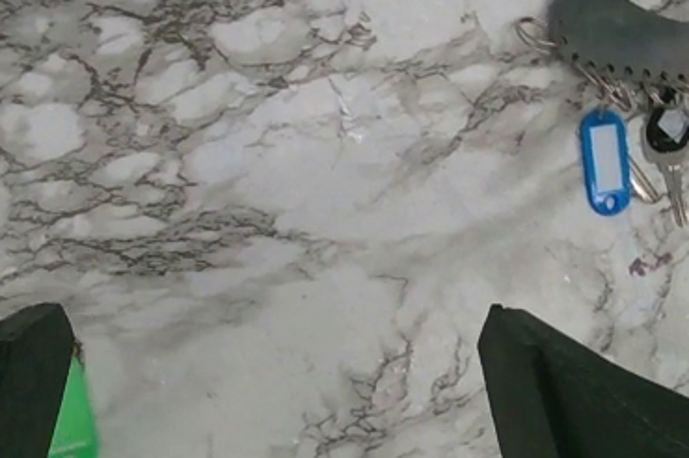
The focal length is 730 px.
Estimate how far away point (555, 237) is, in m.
0.331
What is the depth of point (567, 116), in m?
0.334
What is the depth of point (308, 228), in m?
0.300
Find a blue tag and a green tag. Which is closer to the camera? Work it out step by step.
Blue tag: at (602, 131), depth ≈ 33.6 cm
Green tag: at (75, 436), depth ≈ 27.0 cm
Compare the depths: 27.0 < 33.6
Closer: green tag
